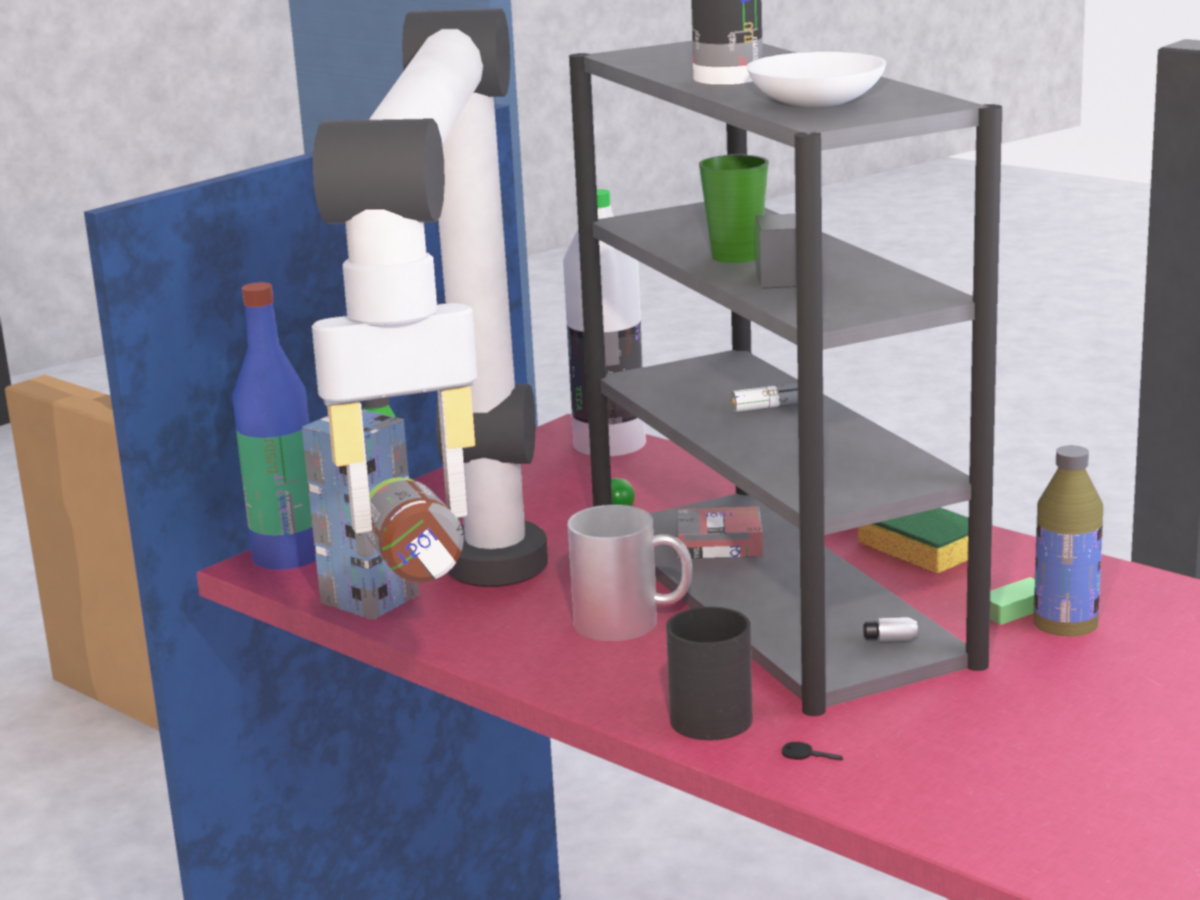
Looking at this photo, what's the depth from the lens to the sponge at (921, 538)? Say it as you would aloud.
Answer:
Two hundred three centimetres
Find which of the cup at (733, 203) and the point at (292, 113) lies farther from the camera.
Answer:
The point at (292, 113)
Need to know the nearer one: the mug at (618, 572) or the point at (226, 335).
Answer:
The mug at (618, 572)
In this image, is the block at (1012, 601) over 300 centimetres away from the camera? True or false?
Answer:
False
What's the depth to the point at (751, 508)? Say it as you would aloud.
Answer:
Two hundred ten centimetres
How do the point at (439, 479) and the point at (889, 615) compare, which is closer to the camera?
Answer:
The point at (889, 615)
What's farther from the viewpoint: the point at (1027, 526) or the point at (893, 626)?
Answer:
The point at (1027, 526)
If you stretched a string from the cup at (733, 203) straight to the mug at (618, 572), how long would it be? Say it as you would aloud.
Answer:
Thirty-six centimetres
